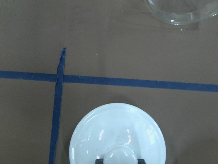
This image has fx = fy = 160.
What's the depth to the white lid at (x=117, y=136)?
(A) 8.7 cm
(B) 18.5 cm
(B) 18.5 cm
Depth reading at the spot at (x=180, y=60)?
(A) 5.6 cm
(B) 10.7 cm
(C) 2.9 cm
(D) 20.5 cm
(D) 20.5 cm
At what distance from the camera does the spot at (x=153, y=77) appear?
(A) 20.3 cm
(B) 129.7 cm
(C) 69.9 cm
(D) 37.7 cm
(A) 20.3 cm
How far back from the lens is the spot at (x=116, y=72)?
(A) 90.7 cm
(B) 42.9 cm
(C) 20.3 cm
(C) 20.3 cm
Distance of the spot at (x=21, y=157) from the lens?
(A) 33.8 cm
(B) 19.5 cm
(B) 19.5 cm
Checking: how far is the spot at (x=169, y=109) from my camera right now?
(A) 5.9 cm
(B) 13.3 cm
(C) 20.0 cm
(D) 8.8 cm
(C) 20.0 cm
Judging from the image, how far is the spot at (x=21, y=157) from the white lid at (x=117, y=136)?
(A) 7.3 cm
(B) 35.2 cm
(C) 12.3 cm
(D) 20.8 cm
(C) 12.3 cm
